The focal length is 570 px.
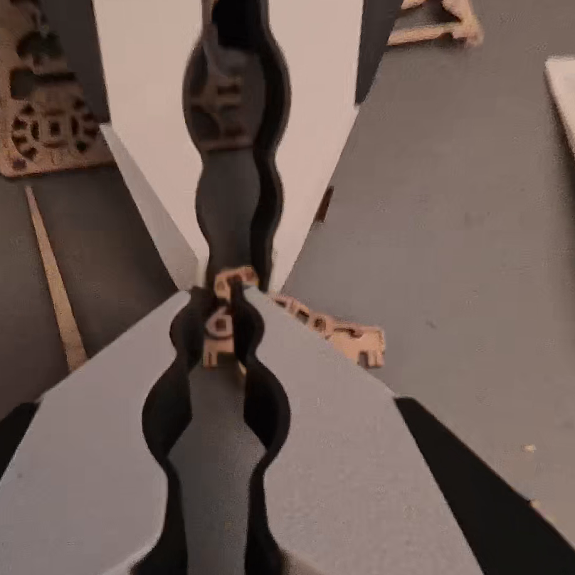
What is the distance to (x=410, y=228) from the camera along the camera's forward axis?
0.675 feet

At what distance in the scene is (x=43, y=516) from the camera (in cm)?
6.9

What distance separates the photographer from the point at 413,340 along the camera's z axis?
0.618 feet

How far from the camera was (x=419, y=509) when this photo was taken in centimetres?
7.6

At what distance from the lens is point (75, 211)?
19.4 cm

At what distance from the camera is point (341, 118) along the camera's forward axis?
6.26 inches

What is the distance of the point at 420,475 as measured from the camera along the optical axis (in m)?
0.082

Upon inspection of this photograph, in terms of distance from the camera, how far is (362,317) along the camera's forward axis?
19.0cm

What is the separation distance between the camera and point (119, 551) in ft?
0.216
